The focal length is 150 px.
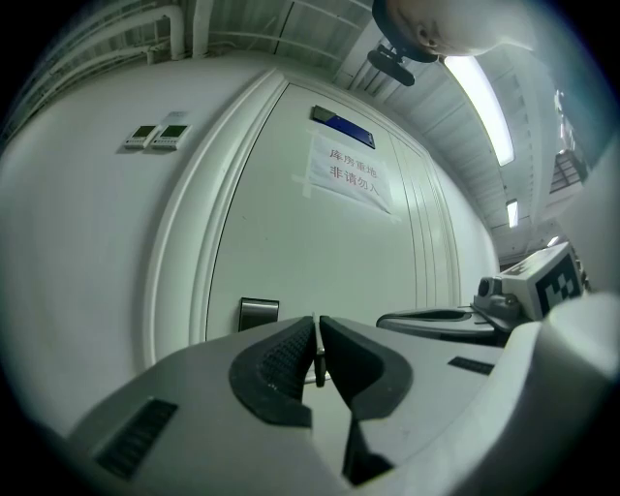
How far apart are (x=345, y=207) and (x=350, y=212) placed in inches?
0.72

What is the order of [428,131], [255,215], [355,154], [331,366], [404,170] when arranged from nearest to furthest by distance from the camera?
[331,366] → [255,215] → [355,154] → [404,170] → [428,131]

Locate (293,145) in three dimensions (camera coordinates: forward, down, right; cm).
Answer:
(36.0, -28.3, -5.2)

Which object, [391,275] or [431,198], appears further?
[431,198]

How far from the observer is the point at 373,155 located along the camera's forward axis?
1.602ft

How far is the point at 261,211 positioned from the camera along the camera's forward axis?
0.290 meters

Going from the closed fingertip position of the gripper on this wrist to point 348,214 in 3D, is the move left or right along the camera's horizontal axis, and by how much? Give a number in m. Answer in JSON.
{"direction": "right", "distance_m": 0.088}

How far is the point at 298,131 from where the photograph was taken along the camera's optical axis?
38.2 cm

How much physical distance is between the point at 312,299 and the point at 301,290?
3.1 centimetres

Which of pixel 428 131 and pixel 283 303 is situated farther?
pixel 428 131

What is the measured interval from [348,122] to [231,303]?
0.729m

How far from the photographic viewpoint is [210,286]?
0.740ft

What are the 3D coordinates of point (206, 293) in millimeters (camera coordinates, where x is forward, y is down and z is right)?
(218, 82, -184)

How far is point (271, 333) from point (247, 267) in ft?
0.672

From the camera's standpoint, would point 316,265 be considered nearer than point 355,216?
Yes

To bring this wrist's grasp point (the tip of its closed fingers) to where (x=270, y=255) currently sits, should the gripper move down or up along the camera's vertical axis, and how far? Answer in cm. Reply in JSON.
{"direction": "up", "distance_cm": 3.6}

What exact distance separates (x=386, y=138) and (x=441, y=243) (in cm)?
58.3

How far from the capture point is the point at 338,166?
40.0cm

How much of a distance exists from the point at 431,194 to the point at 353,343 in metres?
0.903

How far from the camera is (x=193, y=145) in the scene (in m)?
0.244

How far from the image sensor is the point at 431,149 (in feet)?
3.054

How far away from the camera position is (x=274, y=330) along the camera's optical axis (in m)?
0.080

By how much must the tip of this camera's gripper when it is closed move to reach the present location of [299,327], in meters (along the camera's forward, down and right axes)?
(-0.024, -0.001, -0.016)

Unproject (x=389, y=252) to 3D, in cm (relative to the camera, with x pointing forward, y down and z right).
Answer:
(40.2, 1.7, 23.1)

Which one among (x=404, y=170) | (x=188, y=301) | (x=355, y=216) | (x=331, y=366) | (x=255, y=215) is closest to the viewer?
(x=331, y=366)

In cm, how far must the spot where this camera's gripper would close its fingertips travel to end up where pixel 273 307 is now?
17.4

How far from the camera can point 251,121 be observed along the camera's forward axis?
0.316 metres
